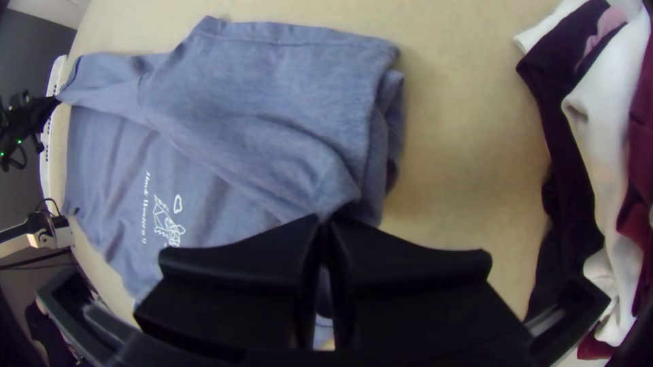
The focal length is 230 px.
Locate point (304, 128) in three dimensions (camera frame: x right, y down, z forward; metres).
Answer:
(-0.013, -0.016, 0.135)

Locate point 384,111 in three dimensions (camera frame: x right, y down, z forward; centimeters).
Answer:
(3.4, -2.6, 13.5)

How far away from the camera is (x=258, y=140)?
137mm

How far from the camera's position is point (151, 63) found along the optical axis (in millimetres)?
177

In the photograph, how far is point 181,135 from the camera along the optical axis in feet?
0.471

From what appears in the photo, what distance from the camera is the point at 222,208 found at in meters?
0.155

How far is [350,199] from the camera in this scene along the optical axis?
10.4cm

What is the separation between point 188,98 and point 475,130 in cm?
20.8

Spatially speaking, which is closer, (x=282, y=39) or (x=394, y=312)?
(x=394, y=312)

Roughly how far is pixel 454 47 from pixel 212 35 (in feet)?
0.623

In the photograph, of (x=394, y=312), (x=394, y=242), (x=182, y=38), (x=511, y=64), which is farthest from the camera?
(x=182, y=38)

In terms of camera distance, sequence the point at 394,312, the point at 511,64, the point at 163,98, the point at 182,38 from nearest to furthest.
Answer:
the point at 394,312 → the point at 511,64 → the point at 163,98 → the point at 182,38

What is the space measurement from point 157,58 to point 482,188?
0.308m

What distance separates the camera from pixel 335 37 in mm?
144

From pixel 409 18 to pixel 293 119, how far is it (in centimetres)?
11.1

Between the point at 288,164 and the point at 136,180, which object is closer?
the point at 288,164

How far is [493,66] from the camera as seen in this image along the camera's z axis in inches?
5.07

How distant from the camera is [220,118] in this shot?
0.485 ft

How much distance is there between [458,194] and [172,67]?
0.243 m

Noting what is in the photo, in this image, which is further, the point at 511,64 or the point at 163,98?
the point at 163,98

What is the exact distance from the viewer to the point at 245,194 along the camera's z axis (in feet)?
0.467

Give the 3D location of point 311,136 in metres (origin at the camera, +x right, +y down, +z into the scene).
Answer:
(-0.009, -0.011, 0.132)

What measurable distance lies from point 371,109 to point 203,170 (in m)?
0.128
